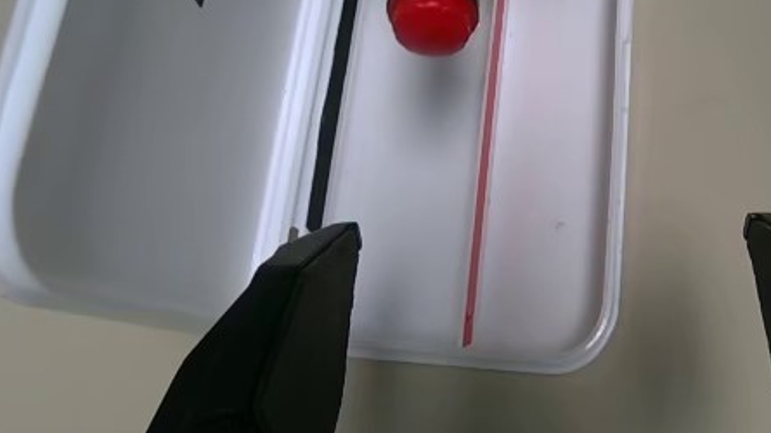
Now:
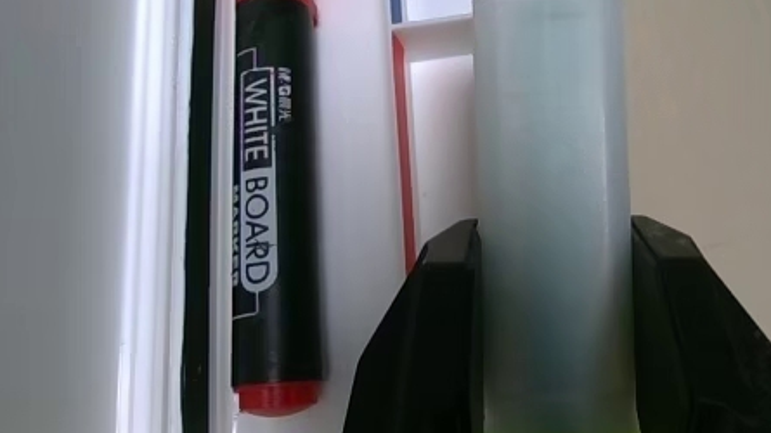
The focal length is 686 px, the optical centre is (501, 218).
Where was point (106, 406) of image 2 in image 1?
[270, 130]
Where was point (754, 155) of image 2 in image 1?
out of view
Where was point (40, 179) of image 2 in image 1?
out of view
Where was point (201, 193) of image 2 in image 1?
[351, 10]
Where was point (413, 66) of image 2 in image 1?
out of view
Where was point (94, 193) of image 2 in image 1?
out of view
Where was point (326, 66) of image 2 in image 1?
out of view
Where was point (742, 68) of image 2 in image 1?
out of view
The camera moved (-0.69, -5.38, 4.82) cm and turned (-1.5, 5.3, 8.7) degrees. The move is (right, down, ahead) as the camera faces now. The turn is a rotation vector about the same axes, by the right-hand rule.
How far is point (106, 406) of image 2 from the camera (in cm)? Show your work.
In image 1: (270, 130)
Lens distortion: small
Corrected for the turn = (270, 130) rotated by (1.5, -5.3, -8.7) degrees = (184, 151)
Parallax in y = 151 - 406 = -255 px
Pixels from centre = 151 - 218 = -67 px
Depth = (focal length · move down - pixels from centre · move ahead) / parallax = (686 · (-5.38) - (-67) · 4.82) / (-255) = (-3690.68 - (-322.94)) / (-255) = -3367.74 / (-255) = 13.2 cm
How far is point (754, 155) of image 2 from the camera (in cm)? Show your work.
In image 1: out of view, so can't triangulate
Depth ≈ 15.9 cm
